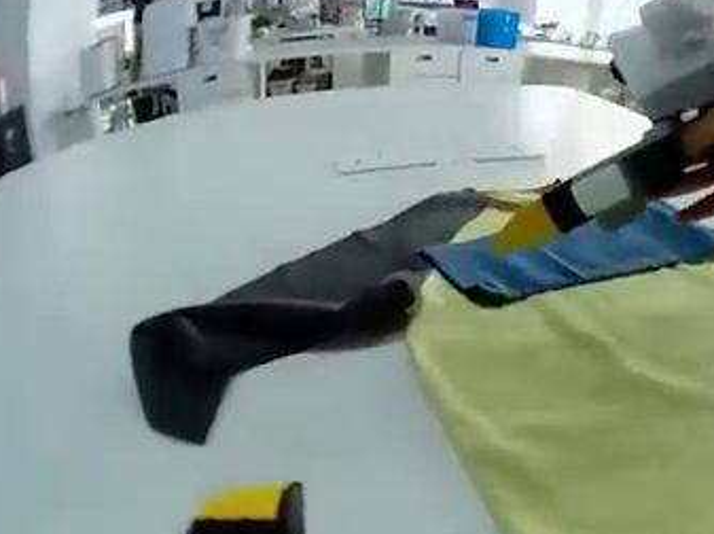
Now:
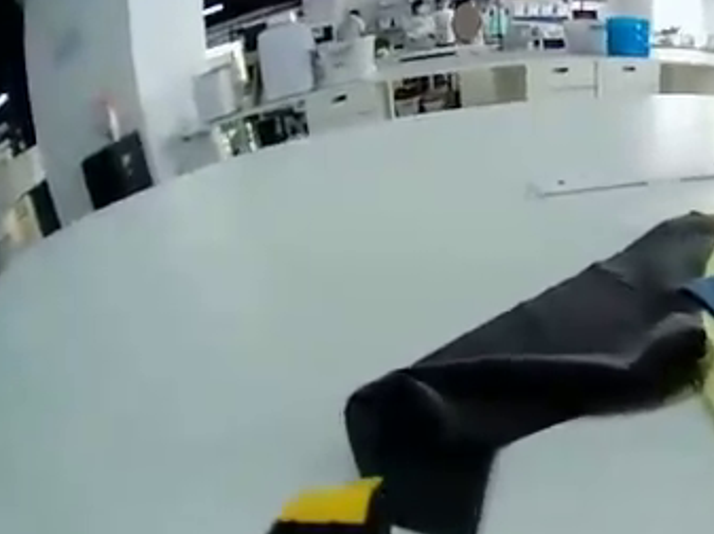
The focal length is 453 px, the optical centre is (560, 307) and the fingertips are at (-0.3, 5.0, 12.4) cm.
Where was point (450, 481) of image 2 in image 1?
[192, 396]
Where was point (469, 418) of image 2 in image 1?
[216, 348]
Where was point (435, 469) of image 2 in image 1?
[183, 387]
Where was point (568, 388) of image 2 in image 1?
[296, 328]
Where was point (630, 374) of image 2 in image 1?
[341, 316]
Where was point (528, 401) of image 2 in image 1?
[264, 337]
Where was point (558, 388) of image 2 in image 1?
[287, 327]
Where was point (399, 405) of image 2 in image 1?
[166, 336]
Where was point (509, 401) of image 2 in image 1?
[249, 336]
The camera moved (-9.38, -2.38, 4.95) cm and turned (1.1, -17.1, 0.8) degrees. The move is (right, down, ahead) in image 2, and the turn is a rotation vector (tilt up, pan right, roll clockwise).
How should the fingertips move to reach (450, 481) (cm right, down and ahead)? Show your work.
Match in image 1: (192, 396)
Lens distortion: too large to triangulate
Depth: about 20.3 cm
Right of the camera: about -5.4 cm
Down from the camera: about 8.4 cm
From the fingertips = (right, down, depth) - fingertips = (-5.4, 8.4, 20.3) - (-0.3, 5.0, 12.4) = (-5.1, 3.4, 7.9) cm
If I closed now, would that point be between the fingertips? no
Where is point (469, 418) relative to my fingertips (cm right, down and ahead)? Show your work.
Match in image 1: (216, 348)
Lens distortion: too large to triangulate
Depth: about 22.3 cm
Right of the camera: about -4.7 cm
Down from the camera: about 5.7 cm
From the fingertips = (right, down, depth) - fingertips = (-4.7, 5.7, 22.3) - (-0.3, 5.0, 12.4) = (-4.4, 0.7, 9.9) cm
If I closed now, would that point be between the fingertips? no
